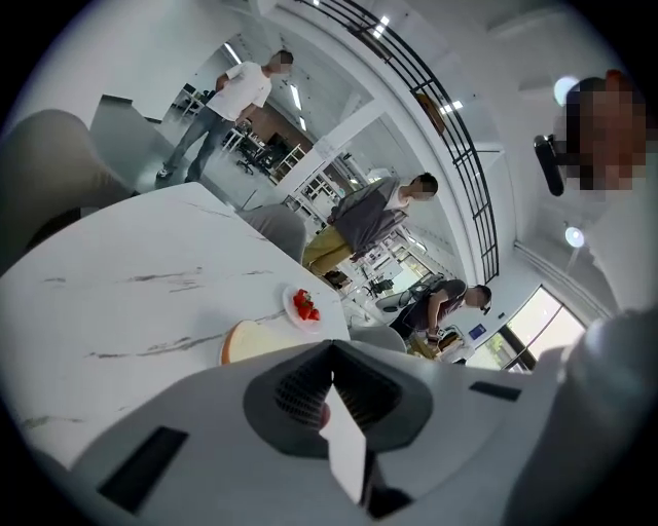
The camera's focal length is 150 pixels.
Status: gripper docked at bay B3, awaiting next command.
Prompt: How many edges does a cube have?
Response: Twelve edges

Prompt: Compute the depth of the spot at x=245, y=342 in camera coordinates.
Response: 0.23 m

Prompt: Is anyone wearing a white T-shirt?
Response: Yes, a person standing at the upper left is wearing one.

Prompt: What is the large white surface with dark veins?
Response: It is a table with a marble-look top.

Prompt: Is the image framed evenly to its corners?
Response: No, the corners are dark, as with a fisheye lens.

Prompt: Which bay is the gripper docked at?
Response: Bay B3

